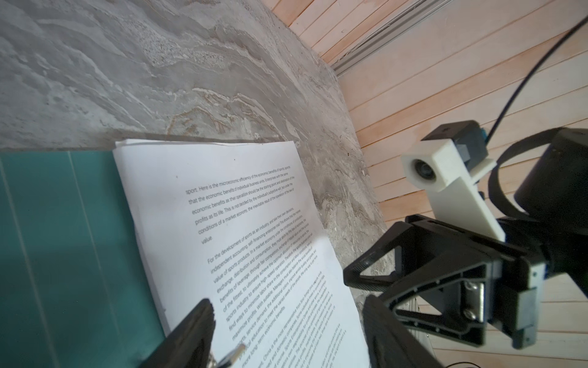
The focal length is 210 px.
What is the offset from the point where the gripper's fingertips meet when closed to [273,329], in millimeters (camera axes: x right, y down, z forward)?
(-12, 58, 78)

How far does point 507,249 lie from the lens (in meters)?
0.148

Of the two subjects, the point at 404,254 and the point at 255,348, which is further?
the point at 404,254

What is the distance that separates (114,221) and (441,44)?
79.6cm

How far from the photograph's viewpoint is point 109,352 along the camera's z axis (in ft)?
0.312

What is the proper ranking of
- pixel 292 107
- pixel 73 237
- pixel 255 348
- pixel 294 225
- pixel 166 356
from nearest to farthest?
pixel 166 356 → pixel 73 237 → pixel 255 348 → pixel 294 225 → pixel 292 107

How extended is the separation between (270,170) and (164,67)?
123 mm

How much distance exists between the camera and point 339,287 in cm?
28.2

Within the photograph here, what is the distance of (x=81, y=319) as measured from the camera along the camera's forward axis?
91mm

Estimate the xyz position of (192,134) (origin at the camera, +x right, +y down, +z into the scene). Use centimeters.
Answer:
(-7.7, -4.1, 16.6)

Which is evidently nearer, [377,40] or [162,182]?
[162,182]

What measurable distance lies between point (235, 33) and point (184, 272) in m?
0.263

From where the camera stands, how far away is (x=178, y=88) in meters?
0.167

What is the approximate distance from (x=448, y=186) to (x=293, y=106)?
24.2 cm

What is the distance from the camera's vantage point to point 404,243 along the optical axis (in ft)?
0.651

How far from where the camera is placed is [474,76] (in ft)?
1.803

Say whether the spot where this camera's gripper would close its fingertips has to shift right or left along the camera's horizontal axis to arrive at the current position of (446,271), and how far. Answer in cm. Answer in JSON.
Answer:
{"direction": "right", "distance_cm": 10.9}

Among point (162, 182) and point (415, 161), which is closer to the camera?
point (162, 182)

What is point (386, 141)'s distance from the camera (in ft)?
2.230

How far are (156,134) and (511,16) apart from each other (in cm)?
80.8

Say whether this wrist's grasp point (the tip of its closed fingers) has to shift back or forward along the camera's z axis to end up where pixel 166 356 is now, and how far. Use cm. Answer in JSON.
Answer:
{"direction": "back", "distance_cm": 3.1}

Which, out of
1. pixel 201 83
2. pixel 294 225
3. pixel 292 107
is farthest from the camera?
pixel 292 107

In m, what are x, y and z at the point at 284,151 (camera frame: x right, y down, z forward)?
(-0.005, -0.043, 0.254)

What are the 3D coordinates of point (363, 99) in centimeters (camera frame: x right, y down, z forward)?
(25.1, -28.1, 69.5)

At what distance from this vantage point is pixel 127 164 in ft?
0.366

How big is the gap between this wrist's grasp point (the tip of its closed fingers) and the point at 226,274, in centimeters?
7.2

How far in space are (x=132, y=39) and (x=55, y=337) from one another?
170mm
